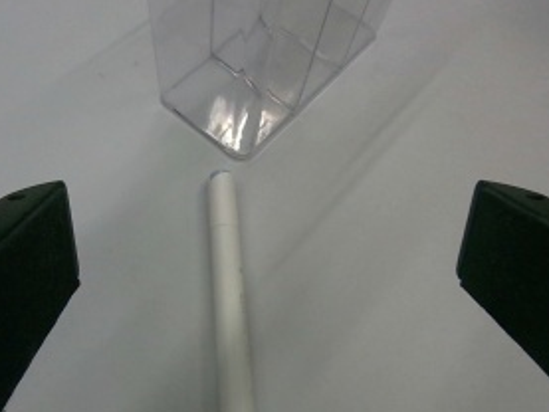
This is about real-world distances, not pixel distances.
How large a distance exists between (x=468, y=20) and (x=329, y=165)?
0.15 meters

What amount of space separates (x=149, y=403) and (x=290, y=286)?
7.4 cm

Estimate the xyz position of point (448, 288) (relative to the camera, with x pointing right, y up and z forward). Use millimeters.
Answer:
(78, -37, 199)

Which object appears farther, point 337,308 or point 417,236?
point 417,236

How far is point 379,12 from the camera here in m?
0.24

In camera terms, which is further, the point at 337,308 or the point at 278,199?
the point at 278,199

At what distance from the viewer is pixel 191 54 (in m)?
0.18

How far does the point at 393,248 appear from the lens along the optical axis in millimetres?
205

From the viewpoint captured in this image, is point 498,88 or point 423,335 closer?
point 423,335

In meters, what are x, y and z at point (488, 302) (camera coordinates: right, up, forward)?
(0.044, -0.020, 0.093)

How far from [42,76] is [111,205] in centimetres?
8.9

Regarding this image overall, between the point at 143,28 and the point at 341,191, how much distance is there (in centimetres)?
14.8

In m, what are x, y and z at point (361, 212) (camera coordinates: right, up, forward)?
(0.041, -0.003, 0.211)

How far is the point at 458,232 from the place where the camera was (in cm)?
21.3

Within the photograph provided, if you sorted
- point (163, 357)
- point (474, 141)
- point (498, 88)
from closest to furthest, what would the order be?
point (163, 357)
point (474, 141)
point (498, 88)

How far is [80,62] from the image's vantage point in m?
0.23

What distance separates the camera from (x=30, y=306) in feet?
0.24

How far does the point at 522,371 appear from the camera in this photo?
18.7 centimetres

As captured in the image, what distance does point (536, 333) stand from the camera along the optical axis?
8.2 centimetres

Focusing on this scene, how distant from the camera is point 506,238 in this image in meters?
0.09

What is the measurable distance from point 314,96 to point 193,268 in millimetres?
118

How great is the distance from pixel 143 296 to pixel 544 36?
0.29 metres

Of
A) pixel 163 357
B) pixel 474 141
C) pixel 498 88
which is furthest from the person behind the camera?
pixel 498 88
